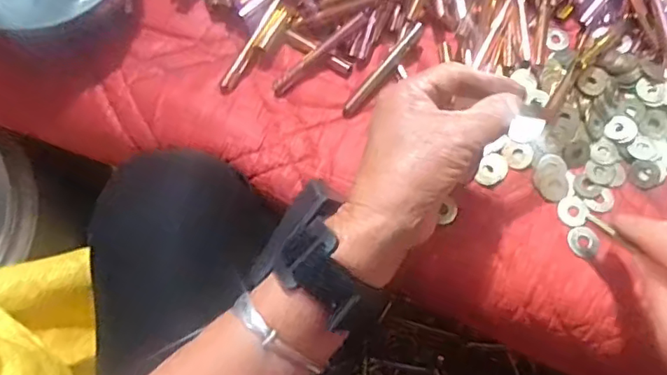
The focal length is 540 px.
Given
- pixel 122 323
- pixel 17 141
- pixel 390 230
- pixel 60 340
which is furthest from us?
pixel 17 141

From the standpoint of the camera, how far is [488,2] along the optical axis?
1.360 feet

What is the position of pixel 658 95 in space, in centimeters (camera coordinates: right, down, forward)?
(25.1, -7.0, 38.8)

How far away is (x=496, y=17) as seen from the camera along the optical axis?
41.9 centimetres

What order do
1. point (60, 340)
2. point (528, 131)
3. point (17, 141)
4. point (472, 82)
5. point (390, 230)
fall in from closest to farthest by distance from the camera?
point (390, 230)
point (472, 82)
point (528, 131)
point (60, 340)
point (17, 141)

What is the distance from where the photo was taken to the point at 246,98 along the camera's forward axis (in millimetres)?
428

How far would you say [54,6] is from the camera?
1.510 feet

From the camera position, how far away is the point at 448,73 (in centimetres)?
31.2

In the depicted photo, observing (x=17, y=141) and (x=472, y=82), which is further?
(x=17, y=141)

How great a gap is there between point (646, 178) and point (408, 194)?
219mm

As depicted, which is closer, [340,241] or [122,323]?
[340,241]

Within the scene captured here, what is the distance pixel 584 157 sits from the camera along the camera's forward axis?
0.387 m

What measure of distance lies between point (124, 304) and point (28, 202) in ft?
1.108

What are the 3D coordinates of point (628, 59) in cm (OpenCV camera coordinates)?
(23.5, -10.1, 40.1)

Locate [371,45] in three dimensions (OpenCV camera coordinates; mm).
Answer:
(32, -114, 429)

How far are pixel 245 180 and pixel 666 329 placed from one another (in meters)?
0.279

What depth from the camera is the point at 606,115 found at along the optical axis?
400 millimetres

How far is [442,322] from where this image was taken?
0.760m

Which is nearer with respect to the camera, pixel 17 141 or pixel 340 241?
pixel 340 241

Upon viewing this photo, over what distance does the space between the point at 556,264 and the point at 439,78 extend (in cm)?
16.1

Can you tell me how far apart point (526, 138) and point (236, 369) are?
252 millimetres

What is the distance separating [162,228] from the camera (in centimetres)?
36.7

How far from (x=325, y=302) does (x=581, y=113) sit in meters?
0.241
